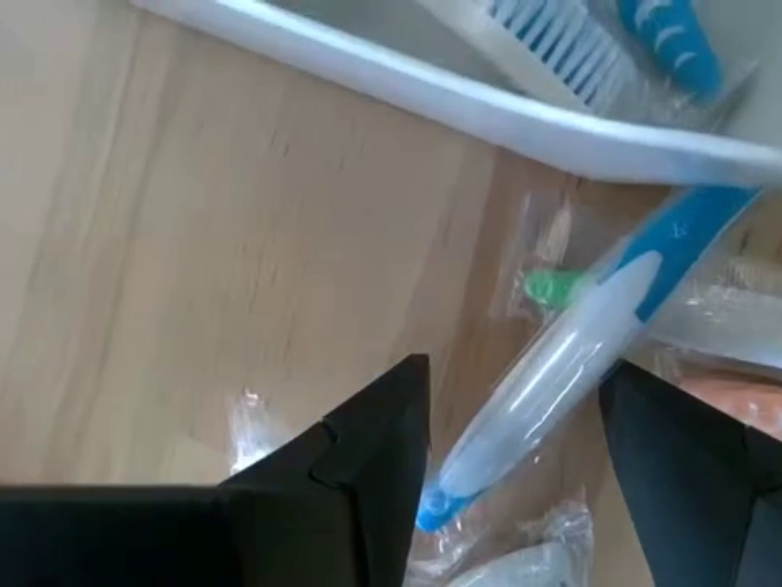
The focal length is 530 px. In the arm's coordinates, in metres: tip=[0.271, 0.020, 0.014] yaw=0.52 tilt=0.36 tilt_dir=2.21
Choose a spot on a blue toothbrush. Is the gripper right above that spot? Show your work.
Blue toothbrush: pixel (597, 353)
Where the gripper would land: (516, 390)
Offset right in the picture ~ 0.015 m
Offset up in the picture ~ 0.009 m
Picture right, in the arm's axes = (cos(yaw), sin(yaw)) = (cos(0.52), sin(0.52)) = (0.868, 0.497)
Picture up, in the arm's axes = (-sin(yaw), cos(yaw)) = (-0.497, 0.868)
Move = offset right * picture right + offset up * picture up = 0.015 * (0.868, 0.497) + 0.009 * (-0.497, 0.868) = (0.009, 0.015) m
New position = tip + move = (0.271, 0.020) + (0.009, 0.015) = (0.280, 0.035) m
Distance to move = sqrt(0.009**2 + 0.015**2) = 0.017 m
Lined up (within 0.02 m)? 0.017 < 0.02, so yes
